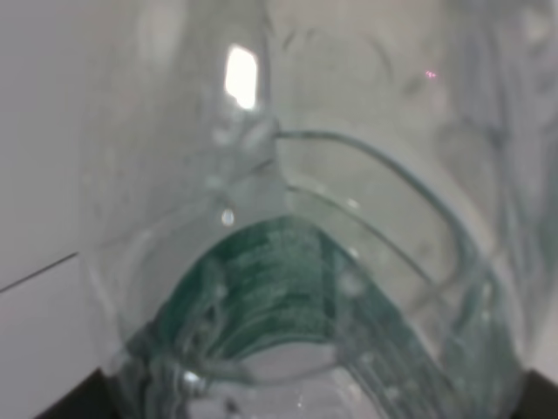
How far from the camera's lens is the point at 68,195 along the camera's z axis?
36.5 centimetres

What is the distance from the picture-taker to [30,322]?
1.204 feet

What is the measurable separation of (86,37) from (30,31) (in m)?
0.033

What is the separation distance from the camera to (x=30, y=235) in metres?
0.367

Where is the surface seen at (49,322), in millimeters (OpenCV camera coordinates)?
(-158, 80, 371)

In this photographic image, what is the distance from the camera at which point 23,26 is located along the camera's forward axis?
31.8 cm

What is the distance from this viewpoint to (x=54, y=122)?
0.349 metres

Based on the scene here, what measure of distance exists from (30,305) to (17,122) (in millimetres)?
124

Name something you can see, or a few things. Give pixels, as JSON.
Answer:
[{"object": "bottle", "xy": [288, 262]}]

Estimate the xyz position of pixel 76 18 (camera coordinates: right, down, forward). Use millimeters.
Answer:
(-125, -116, 330)

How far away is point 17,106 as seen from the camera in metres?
0.336

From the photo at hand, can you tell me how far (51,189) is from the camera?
1.186 feet

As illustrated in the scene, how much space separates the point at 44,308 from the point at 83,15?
0.645ft

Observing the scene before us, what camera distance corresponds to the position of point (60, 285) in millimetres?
371

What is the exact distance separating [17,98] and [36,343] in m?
0.166
